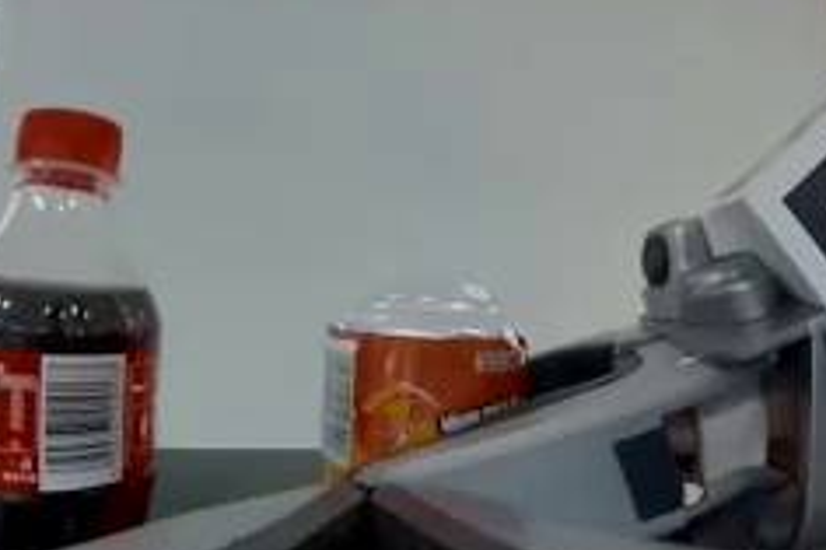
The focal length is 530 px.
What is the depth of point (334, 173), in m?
0.62
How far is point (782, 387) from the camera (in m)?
0.11
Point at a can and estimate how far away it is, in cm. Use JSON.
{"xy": [421, 387], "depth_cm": 13.6}
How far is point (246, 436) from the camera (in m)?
0.56
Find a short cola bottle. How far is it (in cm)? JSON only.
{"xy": [43, 380], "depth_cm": 10.4}
